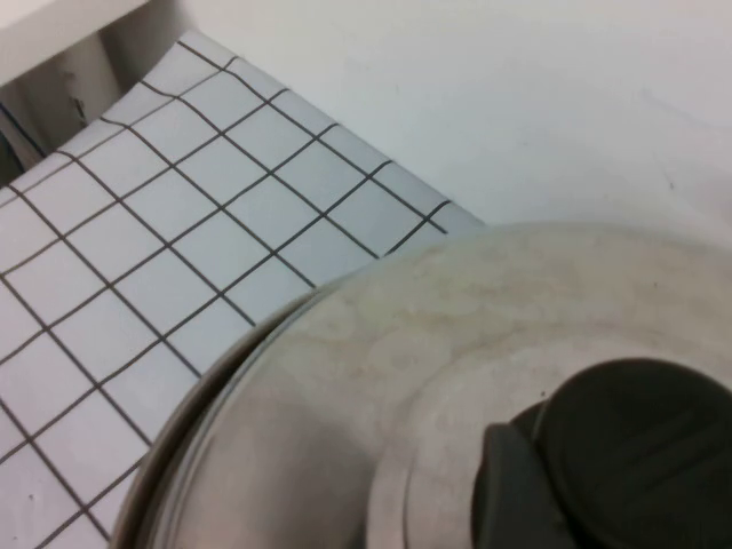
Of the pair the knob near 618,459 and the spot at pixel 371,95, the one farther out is the spot at pixel 371,95.
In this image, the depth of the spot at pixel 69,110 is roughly 60.3 cm.
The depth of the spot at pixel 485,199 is 43.6 cm.
